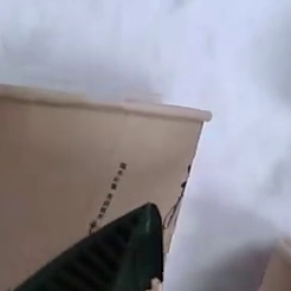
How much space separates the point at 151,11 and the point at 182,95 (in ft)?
0.118

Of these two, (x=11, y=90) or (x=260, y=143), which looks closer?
(x=11, y=90)

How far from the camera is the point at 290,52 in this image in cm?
21.4

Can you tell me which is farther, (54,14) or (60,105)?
(54,14)

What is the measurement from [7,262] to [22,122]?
0.044 meters

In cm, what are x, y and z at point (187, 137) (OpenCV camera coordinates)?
(1.3, -0.2, 15.9)

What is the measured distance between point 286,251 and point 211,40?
90 millimetres

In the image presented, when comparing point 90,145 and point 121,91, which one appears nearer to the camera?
point 90,145

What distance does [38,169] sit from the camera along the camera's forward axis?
148mm

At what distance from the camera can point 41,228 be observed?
0.500ft

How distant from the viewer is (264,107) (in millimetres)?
213

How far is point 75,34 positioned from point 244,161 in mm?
84

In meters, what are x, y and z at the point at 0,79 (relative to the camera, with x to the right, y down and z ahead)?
(-0.056, -0.026, 0.214)

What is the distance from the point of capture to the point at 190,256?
0.693 feet

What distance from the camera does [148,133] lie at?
0.482ft

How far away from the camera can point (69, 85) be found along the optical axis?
213mm

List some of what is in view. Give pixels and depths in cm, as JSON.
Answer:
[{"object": "cups", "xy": [86, 174], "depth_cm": 14.6}]

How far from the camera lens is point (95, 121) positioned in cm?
14.2
